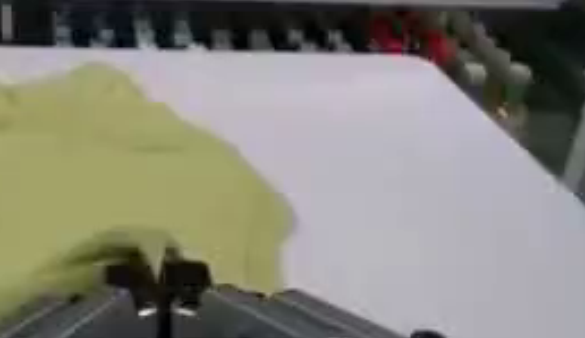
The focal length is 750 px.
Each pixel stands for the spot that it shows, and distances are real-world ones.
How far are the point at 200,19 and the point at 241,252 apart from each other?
1022mm

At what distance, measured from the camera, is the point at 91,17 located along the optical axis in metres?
1.37

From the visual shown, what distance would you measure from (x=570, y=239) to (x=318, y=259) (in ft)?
0.57

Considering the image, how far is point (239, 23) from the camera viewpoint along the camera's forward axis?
145.3 cm

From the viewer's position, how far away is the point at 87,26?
4.457ft

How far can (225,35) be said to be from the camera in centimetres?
139.3

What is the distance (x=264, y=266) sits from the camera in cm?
44.9

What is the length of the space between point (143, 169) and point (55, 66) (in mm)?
195

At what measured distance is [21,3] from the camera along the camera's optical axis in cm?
111.3

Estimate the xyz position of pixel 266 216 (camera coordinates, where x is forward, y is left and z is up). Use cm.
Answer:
(49.6, 1.9, -3.0)

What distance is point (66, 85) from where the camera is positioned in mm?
616

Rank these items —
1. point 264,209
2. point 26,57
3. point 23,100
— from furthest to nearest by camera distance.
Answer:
point 26,57 → point 23,100 → point 264,209

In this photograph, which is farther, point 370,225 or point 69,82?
point 69,82

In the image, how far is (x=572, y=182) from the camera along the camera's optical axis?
128.9cm

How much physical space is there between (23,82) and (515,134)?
102.4 cm

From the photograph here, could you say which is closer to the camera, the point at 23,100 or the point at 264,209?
the point at 264,209

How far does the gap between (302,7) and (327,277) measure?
1.09 m

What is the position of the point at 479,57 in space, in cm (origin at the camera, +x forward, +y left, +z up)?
(147.8, -33.6, 20.9)

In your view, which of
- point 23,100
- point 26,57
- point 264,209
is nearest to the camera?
point 264,209

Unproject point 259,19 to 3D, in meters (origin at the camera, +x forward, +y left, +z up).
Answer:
(1.451, 0.067, 0.288)

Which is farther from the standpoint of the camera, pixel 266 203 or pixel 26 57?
pixel 26 57

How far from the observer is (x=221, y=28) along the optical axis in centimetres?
141.8

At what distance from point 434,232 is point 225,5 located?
1.01 metres
